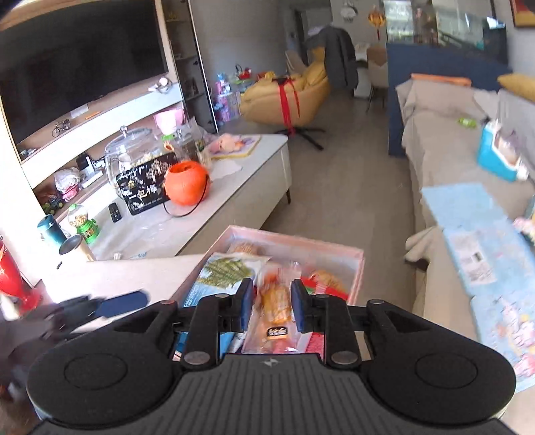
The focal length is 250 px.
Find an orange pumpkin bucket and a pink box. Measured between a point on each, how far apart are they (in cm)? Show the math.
Orange pumpkin bucket: pixel (186, 182), depth ≈ 72.1 cm
Pink box: pixel (359, 264), depth ≈ 27.1 cm
Difference across the image ≈ 39.7 cm
Depth difference = 72.1 − 27.1 = 45.0 cm
Distance = √(difference across the image² + depth difference²) = √(39.7² + 45.0²) = 60.0 cm
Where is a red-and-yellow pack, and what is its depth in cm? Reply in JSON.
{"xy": [326, 281], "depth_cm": 27.1}
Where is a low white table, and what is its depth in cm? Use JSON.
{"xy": [253, 177], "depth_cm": 92.9}
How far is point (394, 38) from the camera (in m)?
1.211
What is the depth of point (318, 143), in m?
2.081
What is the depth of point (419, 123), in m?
1.072
